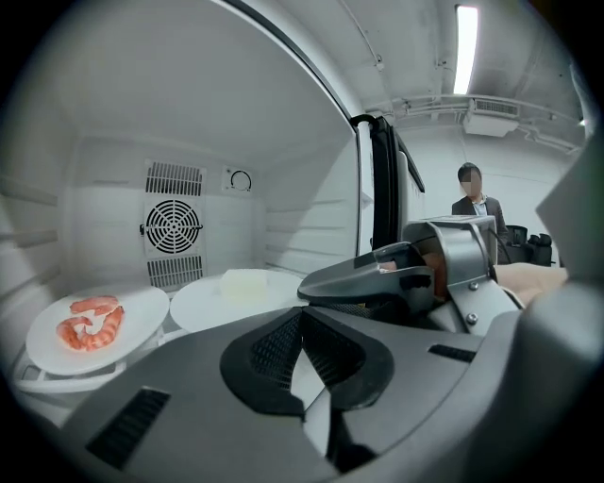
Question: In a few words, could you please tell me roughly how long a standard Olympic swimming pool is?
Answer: 50 metres

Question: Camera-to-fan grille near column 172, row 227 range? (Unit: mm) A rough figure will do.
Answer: Close to 171 mm.

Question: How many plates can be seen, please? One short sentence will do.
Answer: There are two plates.

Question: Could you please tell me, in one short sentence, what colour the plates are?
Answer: The plates are white.

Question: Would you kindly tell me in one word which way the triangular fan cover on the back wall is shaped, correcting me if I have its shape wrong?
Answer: Round

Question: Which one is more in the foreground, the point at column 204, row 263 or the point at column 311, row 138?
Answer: The point at column 311, row 138 is nearer.

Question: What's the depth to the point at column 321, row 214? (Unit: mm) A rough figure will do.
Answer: Around 217 mm.

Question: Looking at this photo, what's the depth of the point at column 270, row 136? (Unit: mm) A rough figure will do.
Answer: Somewhere near 183 mm.

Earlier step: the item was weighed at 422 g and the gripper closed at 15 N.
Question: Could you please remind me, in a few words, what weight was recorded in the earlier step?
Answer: 422 g

